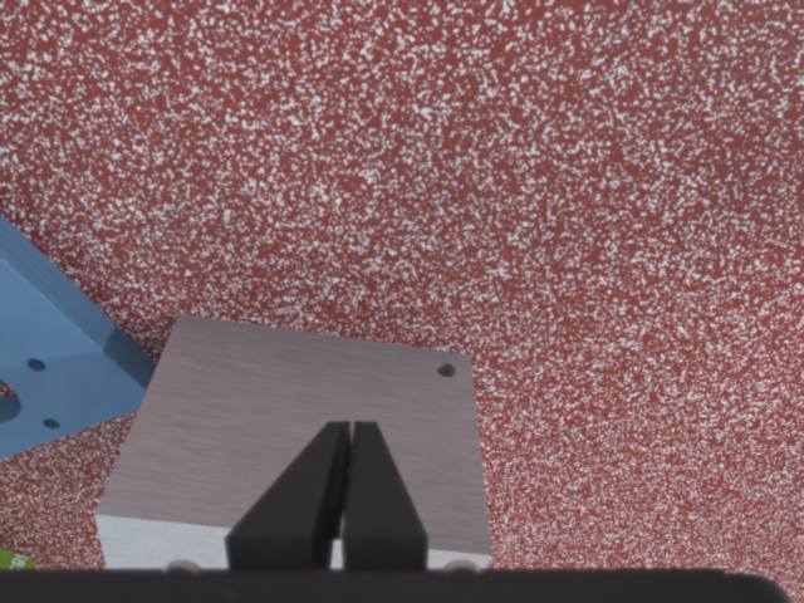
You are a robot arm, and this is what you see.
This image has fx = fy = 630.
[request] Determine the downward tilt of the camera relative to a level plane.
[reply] 50°
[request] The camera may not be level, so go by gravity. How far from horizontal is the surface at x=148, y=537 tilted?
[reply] 0°
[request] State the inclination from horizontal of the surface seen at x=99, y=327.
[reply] 90°
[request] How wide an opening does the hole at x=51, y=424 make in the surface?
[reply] 0.7 cm
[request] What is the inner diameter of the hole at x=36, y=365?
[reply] 0.7 cm
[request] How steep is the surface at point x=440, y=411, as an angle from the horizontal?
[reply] 90°
